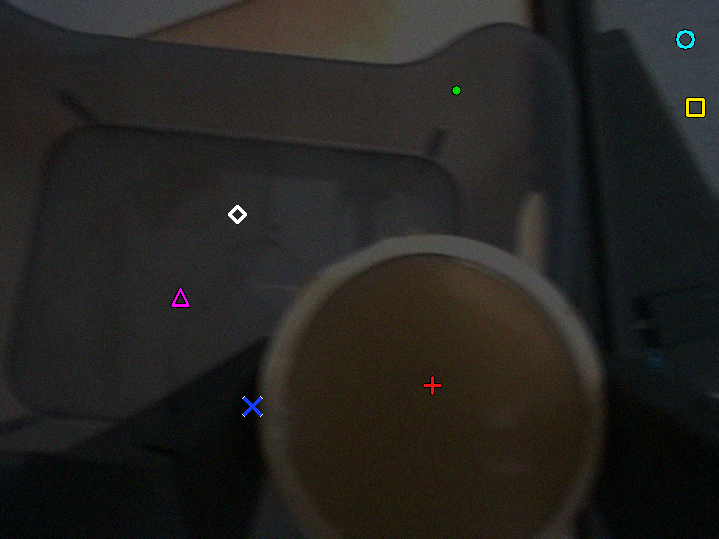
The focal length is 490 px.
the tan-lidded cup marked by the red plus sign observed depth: 0.079 m
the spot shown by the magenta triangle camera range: 0.195 m
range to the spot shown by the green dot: 0.214 m
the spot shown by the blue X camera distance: 0.082 m
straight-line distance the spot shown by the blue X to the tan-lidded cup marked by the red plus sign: 0.031 m
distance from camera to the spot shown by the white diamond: 0.202 m
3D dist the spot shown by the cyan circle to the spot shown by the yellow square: 0.166 m
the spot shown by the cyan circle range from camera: 1.085 m
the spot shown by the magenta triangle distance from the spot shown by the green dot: 0.147 m
